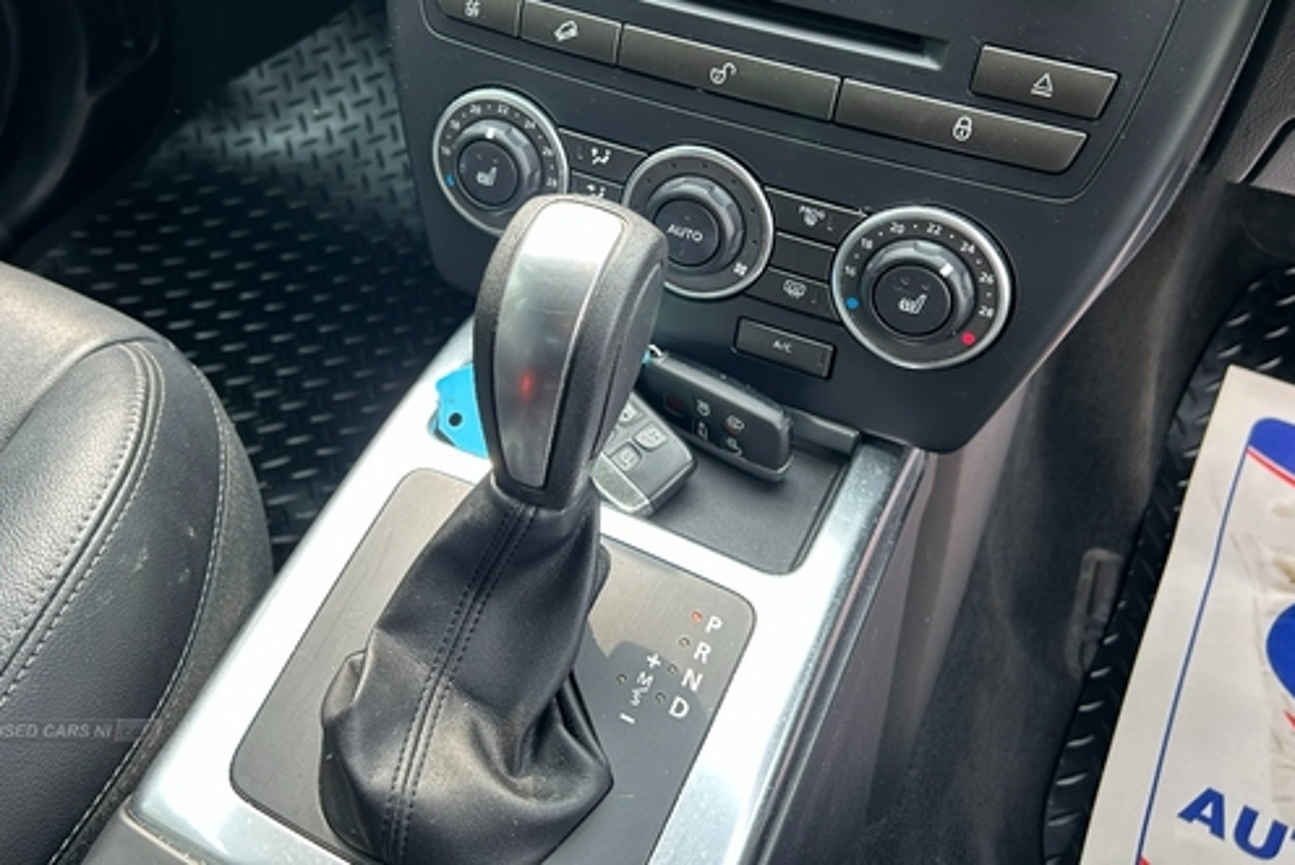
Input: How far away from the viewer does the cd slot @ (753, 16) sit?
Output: Approximately 25.8 in.
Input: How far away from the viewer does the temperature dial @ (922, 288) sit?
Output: Approximately 25.4 in.
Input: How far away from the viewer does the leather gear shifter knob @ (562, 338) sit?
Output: Approximately 21.2 in.
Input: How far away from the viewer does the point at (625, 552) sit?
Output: Approximately 25.9 in.
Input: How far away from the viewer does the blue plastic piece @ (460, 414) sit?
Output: Approximately 27.0 in.
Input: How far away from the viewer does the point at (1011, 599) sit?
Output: Approximately 39.1 in.
